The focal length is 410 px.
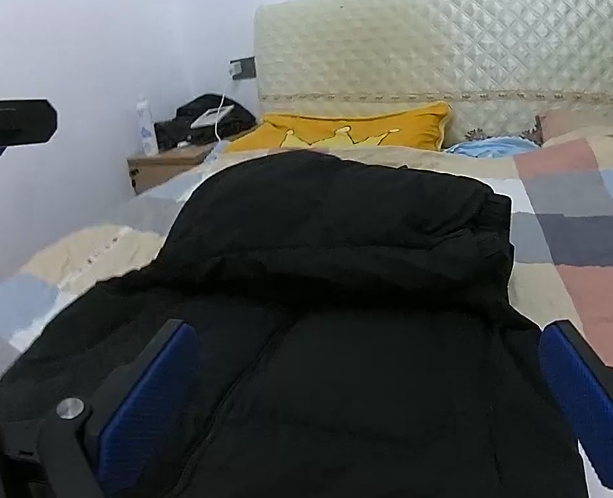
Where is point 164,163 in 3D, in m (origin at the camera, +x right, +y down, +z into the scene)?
(-0.524, -0.295, 1.383)

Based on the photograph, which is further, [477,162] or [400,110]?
[400,110]

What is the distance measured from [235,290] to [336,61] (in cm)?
98.3

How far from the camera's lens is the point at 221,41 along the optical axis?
151.3cm

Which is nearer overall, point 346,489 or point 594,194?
point 346,489

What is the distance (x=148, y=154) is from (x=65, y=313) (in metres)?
1.115

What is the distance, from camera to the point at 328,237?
16.78 inches

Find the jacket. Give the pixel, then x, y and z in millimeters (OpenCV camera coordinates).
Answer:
[346,298], at (42, 54, 431)

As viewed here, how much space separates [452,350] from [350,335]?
0.099 m

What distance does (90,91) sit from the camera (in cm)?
127.9

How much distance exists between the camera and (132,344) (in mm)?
415

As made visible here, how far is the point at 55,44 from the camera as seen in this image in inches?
43.07

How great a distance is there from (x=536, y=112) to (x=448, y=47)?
321 mm

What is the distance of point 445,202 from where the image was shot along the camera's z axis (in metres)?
0.416

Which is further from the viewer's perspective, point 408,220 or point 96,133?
point 96,133

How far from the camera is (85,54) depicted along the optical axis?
1.214m

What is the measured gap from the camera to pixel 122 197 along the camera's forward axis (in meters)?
1.497

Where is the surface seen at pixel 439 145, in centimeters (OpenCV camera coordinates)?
(36.1, -28.2, 103.4)
